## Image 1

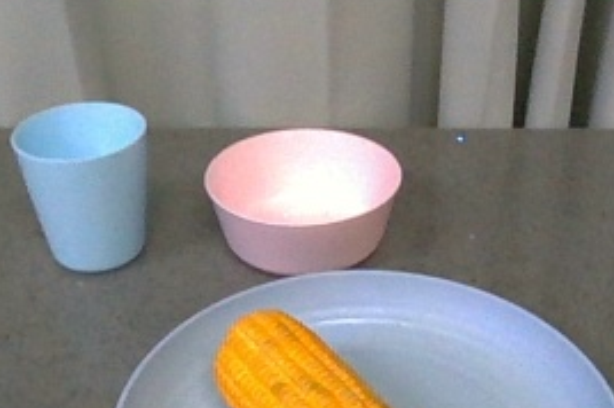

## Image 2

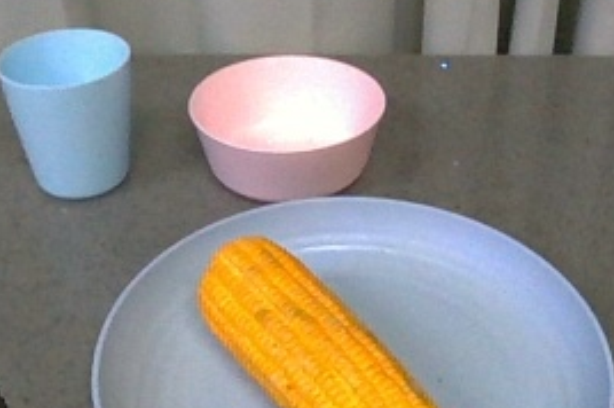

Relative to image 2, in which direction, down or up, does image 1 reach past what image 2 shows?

Up

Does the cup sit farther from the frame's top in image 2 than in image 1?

No

